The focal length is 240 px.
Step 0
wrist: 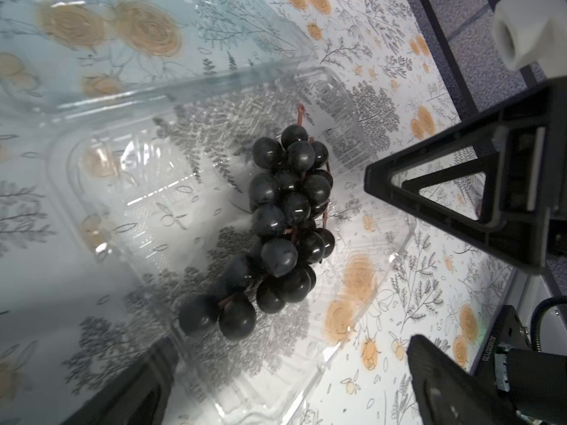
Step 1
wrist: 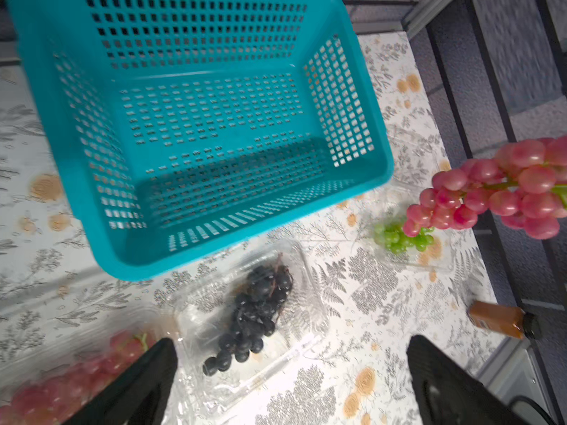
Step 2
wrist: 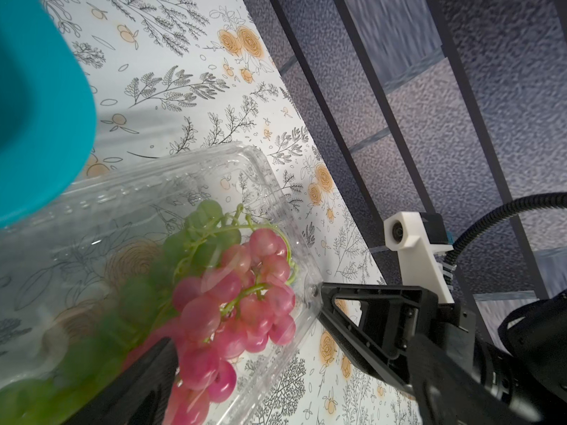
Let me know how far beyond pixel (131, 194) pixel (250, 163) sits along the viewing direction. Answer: Pixel (250, 163) is more remote from the camera than pixel (131, 194) by 8.7 cm.
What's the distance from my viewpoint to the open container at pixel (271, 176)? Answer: The distance between the lens and the open container at pixel (271, 176) is 27.2 cm.
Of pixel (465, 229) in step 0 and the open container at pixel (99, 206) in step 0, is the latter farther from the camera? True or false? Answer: True
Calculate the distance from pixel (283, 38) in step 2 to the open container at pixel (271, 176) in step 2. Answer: The straight-line distance between pixel (283, 38) in step 2 and the open container at pixel (271, 176) in step 2 is 25.8 cm.
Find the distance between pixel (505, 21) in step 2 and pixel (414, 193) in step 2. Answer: The distance separating pixel (505, 21) in step 2 and pixel (414, 193) in step 2 is roughly 21.2 cm.
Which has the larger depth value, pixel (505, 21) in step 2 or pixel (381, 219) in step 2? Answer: Comparing pixel (505, 21) in step 2 with pixel (381, 219) in step 2, the object at greater depth is pixel (381, 219) in step 2.
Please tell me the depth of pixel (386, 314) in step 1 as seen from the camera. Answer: From where the picture was taken, pixel (386, 314) in step 1 is about 42.6 cm away.
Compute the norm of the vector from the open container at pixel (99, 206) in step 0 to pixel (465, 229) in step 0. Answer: The distance from the open container at pixel (99, 206) in step 0 to pixel (465, 229) in step 0 is 17.9 cm.
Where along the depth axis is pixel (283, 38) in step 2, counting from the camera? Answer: From the look of it, pixel (283, 38) in step 2 is 39.0 cm from the camera.
